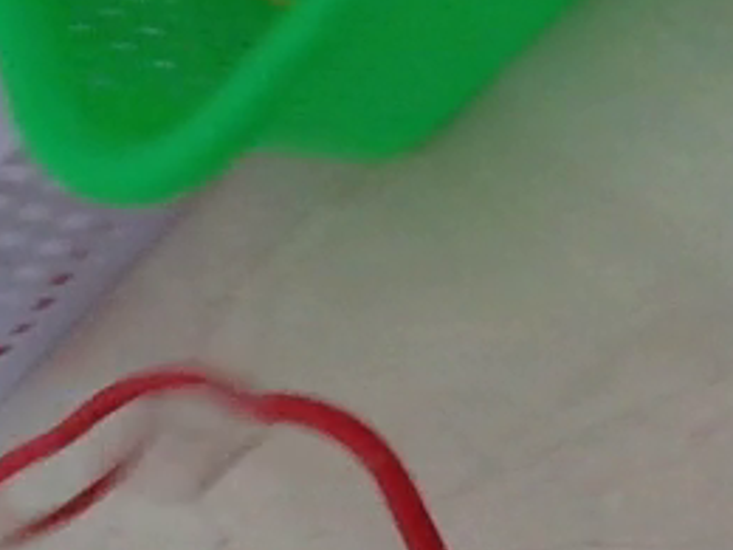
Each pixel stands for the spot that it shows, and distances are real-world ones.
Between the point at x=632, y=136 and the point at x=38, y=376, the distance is 270 millimetres.
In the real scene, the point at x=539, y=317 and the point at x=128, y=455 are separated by 179 millimetres, point to point.
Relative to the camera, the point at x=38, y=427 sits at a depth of 449 millimetres.
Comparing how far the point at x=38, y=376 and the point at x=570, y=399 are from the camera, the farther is the point at x=38, y=376.
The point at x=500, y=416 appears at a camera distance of 303 millimetres.
